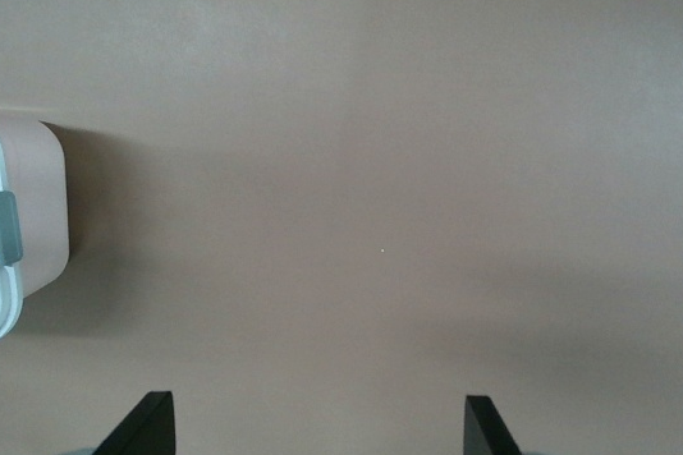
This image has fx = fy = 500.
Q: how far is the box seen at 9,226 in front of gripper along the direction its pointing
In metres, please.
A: 0.288 m
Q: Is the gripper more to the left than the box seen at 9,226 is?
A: No
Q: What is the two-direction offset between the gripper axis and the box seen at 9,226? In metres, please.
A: 0.301 m to the left, 0.028 m up
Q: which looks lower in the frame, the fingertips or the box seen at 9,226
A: The fingertips
